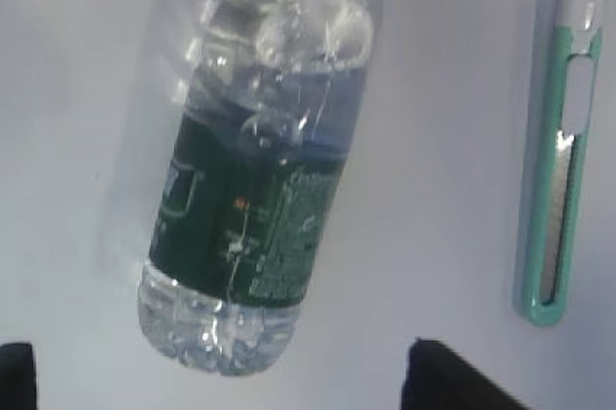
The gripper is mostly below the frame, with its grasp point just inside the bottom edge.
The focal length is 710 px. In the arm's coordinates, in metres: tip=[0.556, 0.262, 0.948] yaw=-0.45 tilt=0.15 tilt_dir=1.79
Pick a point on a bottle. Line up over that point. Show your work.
Bottle: pixel (261, 145)
Spot straight below the gripper: (247, 214)
Gap right in the picture ≈ 0.003 m
Gap up in the picture ≈ 0.023 m
Picture right, in the arm's axes = (cos(yaw), sin(yaw)) = (cos(-0.45), sin(-0.45)) = (0.900, -0.435)
Picture up, in the arm's axes = (-sin(yaw), cos(yaw)) = (0.435, 0.900)
Move = gap right × picture right + gap up × picture up = 0.003 × (0.900, -0.435) + 0.023 × (0.435, 0.900) = (0.013, 0.019) m
Target = tip + move = (0.556, 0.262) + (0.013, 0.019) = (0.569, 0.281) m
Length of the move = √(0.013² + 0.019²) = 0.023 m
Already lined up (within 0.02 m)? 0.023 ≥ 0.02, so no
